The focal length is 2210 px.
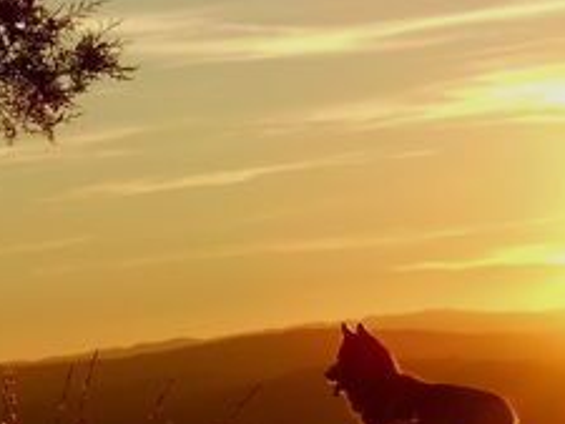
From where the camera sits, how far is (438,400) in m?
15.4

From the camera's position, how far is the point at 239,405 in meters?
13.4

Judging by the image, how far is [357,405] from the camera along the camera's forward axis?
52.0 feet

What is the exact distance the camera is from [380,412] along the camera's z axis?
51.0 ft

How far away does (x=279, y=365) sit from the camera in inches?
2802

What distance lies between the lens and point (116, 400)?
18114 millimetres

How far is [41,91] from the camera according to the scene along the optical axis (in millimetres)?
17017
